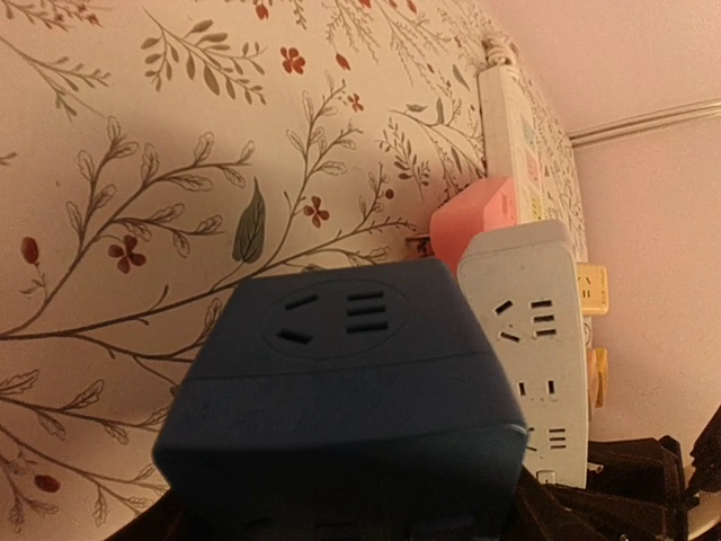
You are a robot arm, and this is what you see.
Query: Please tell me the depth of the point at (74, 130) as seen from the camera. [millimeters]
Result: About 98 mm
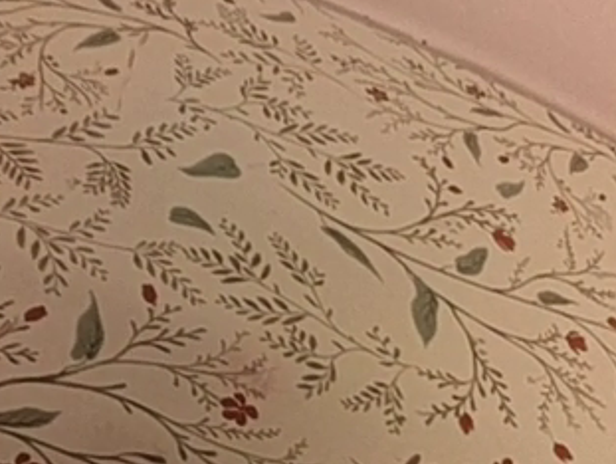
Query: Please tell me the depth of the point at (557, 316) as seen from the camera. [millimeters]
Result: About 366 mm
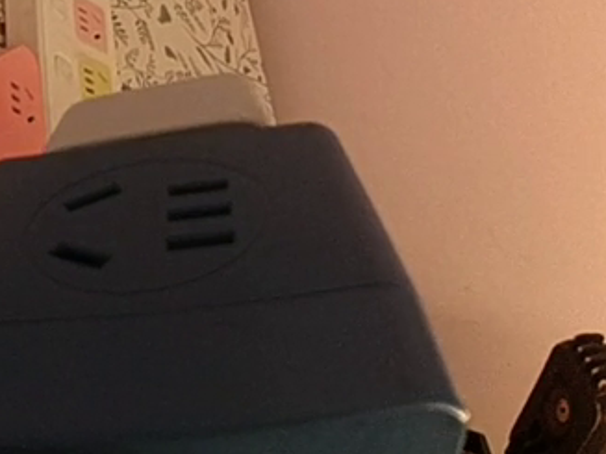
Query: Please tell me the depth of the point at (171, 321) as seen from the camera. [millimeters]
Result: About 61 mm
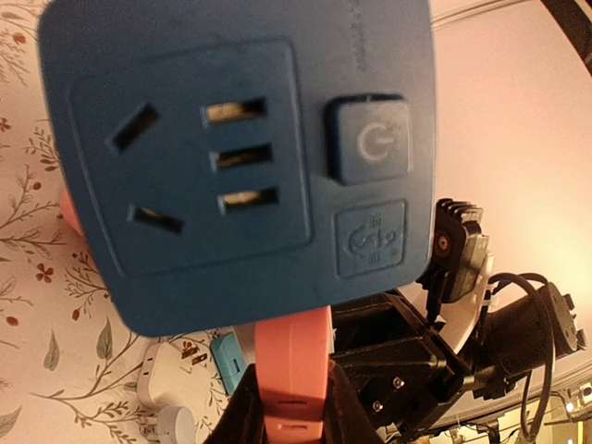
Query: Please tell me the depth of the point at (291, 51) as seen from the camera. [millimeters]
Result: About 38 mm
